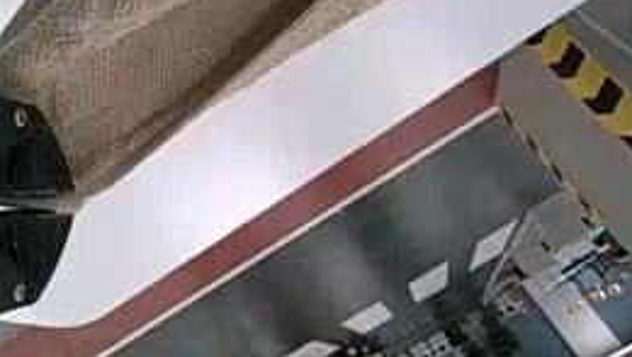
Question: Compute the depth of point (300, 295) in camera coordinates. Tell me briefly.
Answer: Its depth is about 432 cm.

Question: Compute the depth of point (171, 292) in camera coordinates. Tell me briefly.
Answer: Its depth is about 281 cm.

Question: Compute the depth of point (543, 314) in camera coordinates. Tell me briefly.
Answer: Its depth is about 1374 cm.

Question: Compute the depth of point (202, 185) in camera coordinates. Tell me briefly.
Answer: Its depth is about 42 cm.

